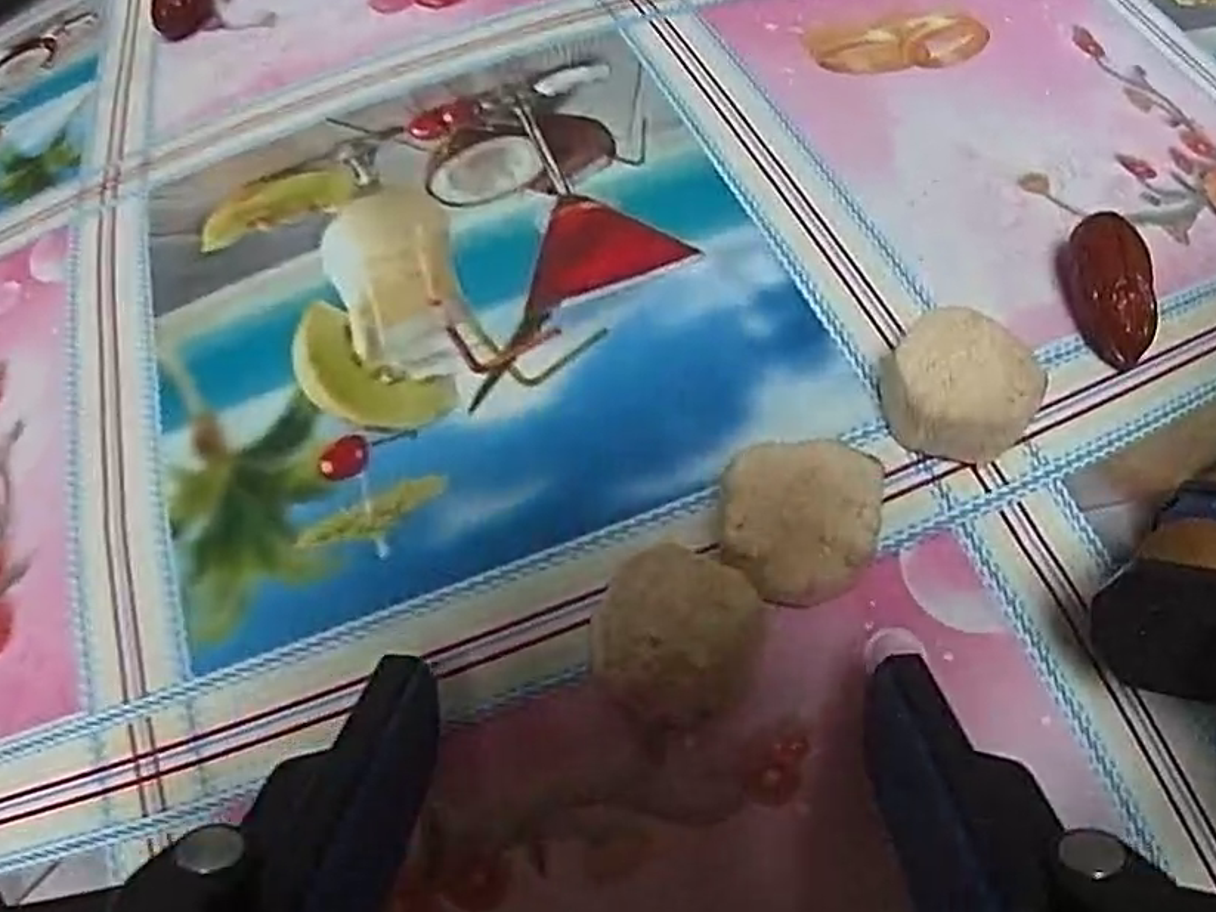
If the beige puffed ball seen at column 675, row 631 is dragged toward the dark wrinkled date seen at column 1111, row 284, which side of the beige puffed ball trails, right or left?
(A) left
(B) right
A
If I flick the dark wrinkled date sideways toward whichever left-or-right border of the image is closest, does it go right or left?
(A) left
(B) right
B
